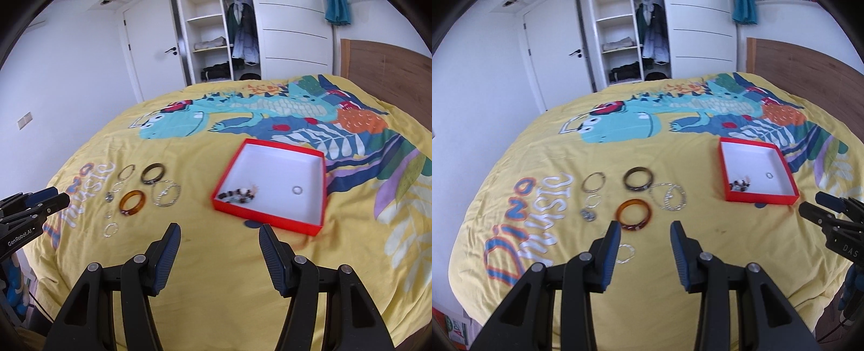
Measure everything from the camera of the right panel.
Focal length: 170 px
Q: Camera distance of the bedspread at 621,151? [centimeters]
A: 50.0 centimeters.
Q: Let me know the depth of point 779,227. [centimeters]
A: Approximately 26.3 centimeters.
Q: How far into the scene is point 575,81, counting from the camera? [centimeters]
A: 165.4 centimeters from the camera.
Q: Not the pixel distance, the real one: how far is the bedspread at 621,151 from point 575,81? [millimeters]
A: About 1813 millimeters, straight-line.
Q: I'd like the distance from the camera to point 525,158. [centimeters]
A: Somewhere near 57.2 centimeters.
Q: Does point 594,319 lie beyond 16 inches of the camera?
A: no
